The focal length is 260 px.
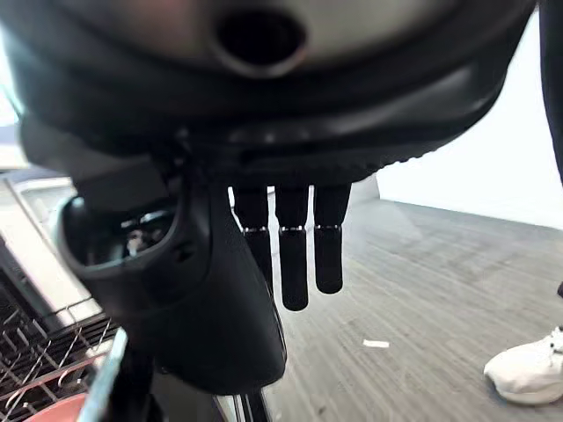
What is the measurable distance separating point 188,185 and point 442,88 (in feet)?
0.183

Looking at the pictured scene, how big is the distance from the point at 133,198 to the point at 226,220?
21mm

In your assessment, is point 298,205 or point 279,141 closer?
point 279,141

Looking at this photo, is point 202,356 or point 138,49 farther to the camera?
point 202,356

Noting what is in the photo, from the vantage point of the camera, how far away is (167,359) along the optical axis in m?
0.069

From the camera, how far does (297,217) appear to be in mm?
135

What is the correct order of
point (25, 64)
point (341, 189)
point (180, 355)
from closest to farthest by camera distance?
point (25, 64) < point (180, 355) < point (341, 189)

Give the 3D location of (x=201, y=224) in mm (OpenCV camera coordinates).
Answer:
(-18, 1, 61)

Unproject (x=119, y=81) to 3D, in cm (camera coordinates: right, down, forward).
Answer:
(-2.9, -2.5, 4.7)

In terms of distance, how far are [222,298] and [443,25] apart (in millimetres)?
70

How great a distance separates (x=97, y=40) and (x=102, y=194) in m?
0.028

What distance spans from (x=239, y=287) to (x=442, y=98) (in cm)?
6.2

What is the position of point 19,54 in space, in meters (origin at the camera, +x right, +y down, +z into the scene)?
(-0.045, -0.029, 0.045)

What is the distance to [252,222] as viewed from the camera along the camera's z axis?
137mm

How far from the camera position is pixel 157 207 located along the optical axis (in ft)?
0.194

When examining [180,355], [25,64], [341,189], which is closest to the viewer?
[25,64]

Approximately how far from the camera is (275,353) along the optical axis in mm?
84

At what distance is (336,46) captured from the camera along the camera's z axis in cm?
4.9

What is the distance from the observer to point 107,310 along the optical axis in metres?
0.060

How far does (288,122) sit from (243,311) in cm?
5.0

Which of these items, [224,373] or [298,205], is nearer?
[224,373]

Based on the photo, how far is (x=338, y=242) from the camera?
0.146 metres

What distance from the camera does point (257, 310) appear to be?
7.6 centimetres
